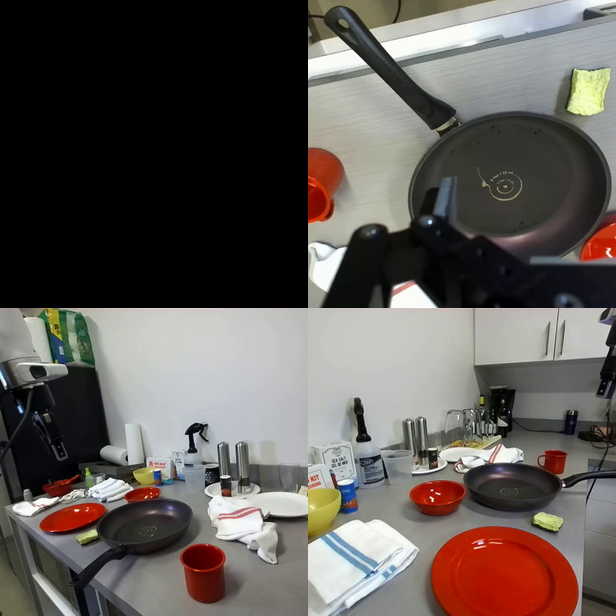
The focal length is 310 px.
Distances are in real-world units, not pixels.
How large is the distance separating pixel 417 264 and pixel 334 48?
1.356 meters

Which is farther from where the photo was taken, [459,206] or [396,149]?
[459,206]

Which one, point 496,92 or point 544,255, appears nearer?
point 496,92

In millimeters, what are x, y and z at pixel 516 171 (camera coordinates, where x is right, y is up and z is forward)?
(91, -29, 516)

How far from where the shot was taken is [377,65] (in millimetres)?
353

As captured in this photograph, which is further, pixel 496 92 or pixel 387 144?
pixel 387 144

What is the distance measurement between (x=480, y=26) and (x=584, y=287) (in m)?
0.878

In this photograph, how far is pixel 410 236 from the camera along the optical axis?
0.383 feet

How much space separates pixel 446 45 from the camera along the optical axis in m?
0.894

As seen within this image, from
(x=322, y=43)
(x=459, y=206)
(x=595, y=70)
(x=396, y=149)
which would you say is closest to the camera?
(x=595, y=70)

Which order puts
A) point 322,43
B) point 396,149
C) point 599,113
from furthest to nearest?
point 322,43, point 396,149, point 599,113

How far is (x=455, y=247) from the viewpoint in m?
0.097

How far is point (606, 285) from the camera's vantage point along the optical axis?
87mm

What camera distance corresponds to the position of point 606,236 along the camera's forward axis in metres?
0.572

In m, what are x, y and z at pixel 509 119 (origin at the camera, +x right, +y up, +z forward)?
(0.071, 0.052, 0.466)

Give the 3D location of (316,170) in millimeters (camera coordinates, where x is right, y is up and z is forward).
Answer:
(-205, -23, 457)

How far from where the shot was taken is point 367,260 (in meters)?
0.097

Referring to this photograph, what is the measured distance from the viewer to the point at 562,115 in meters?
0.469

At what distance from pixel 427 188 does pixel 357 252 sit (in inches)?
16.63

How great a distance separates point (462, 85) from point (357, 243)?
14.60 inches

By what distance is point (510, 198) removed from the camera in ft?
1.784

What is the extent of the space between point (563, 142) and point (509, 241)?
22.3cm

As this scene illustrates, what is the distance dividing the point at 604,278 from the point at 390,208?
503 mm
